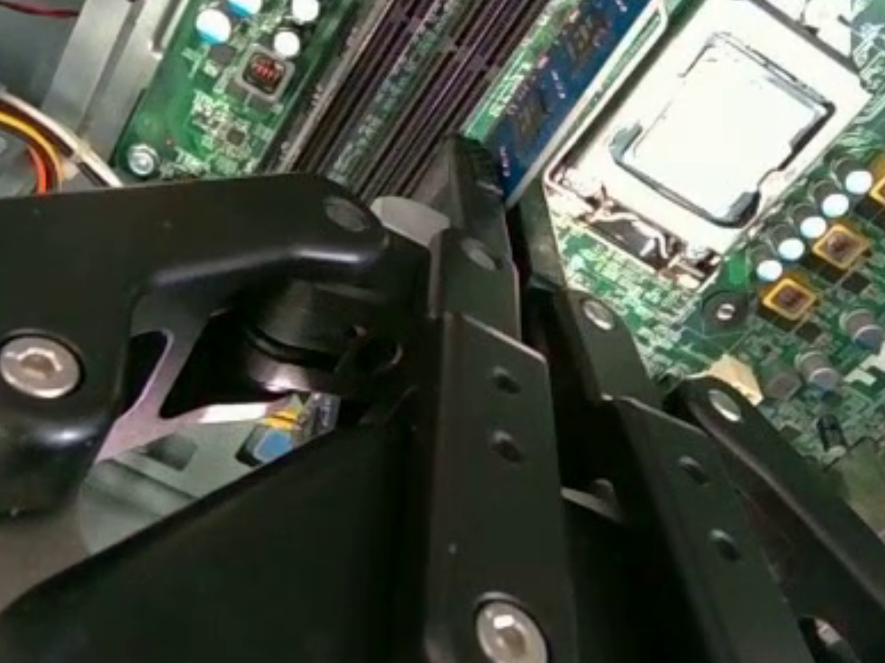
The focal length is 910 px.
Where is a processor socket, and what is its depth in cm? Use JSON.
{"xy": [739, 99], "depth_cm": 20.4}
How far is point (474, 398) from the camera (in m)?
0.091
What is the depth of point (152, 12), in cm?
21.6
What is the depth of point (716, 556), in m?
0.084
